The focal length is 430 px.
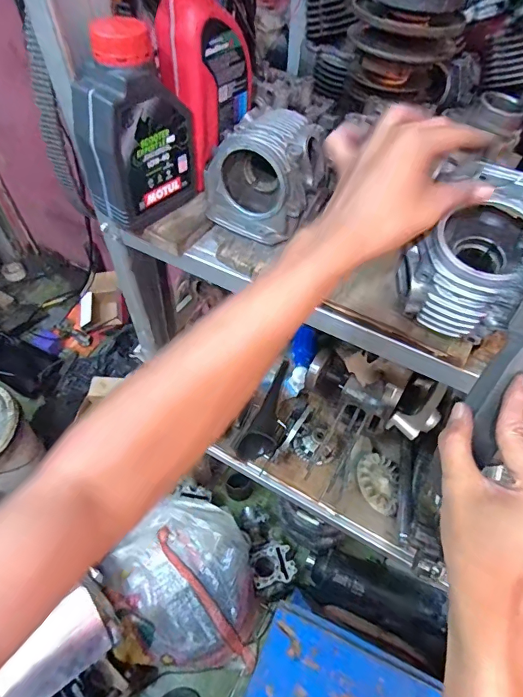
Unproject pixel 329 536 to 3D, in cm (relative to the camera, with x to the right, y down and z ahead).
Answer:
(19.5, 54.1, 122.0)

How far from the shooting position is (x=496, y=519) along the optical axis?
25.9cm

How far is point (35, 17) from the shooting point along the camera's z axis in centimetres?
38.0

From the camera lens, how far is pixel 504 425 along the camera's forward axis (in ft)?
0.924

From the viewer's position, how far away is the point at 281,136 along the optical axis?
46.2cm

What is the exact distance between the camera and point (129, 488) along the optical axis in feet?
0.916

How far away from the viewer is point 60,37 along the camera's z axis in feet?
1.266

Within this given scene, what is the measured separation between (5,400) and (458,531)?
1.283 metres

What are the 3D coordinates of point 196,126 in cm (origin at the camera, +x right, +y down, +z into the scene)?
(-7.4, -25.3, 48.4)

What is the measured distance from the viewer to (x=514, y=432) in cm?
27.6

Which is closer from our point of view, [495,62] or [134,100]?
[134,100]

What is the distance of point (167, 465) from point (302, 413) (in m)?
0.724

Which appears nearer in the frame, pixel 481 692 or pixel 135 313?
pixel 481 692

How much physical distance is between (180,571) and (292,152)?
1.035 m

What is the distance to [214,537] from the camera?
1.121m

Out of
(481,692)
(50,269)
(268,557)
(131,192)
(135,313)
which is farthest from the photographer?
(50,269)

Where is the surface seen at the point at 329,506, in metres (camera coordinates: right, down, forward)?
(0.143, 0.333, 0.896)

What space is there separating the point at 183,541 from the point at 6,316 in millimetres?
1298

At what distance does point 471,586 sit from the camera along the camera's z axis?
26.4cm

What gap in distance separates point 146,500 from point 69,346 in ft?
5.043

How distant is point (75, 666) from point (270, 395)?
679 millimetres

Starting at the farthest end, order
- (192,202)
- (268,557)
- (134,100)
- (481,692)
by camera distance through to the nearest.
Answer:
1. (268,557)
2. (192,202)
3. (134,100)
4. (481,692)

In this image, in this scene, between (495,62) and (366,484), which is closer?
(495,62)
